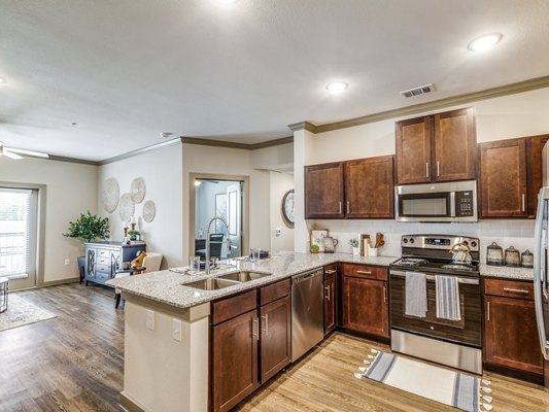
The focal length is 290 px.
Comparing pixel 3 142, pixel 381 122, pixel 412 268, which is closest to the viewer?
pixel 412 268

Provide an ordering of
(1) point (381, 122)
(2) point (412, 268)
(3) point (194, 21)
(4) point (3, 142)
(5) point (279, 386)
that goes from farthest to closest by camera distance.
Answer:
(4) point (3, 142) > (1) point (381, 122) > (2) point (412, 268) > (5) point (279, 386) > (3) point (194, 21)

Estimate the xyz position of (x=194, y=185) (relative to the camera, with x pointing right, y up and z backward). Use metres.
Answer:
(-1.41, 0.35, -5.10)

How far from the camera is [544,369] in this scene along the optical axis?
2399 mm

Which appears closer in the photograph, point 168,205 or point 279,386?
point 279,386

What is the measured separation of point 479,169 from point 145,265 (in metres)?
4.90

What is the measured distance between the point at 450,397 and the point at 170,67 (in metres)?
3.72

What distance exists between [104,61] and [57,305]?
4.36 metres

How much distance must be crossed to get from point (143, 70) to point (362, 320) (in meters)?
3.52

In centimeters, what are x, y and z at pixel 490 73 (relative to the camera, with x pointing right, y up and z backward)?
(212, 129, -286)

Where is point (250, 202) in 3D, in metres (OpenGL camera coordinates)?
(-0.45, 0.07, -5.45)

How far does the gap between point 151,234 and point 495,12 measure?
5.67 m

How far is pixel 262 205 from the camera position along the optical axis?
18.1 feet

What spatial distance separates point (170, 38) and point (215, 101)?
1264mm

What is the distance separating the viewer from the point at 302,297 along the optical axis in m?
2.92

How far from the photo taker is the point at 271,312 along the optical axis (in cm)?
249

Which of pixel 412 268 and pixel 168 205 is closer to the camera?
pixel 412 268

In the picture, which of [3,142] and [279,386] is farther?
[3,142]

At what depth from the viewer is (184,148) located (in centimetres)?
507

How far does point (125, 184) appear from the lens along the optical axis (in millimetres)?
6361

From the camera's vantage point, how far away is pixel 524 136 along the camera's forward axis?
3.02 m

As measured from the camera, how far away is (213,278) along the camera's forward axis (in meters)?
2.62

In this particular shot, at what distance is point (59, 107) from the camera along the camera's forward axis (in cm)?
364
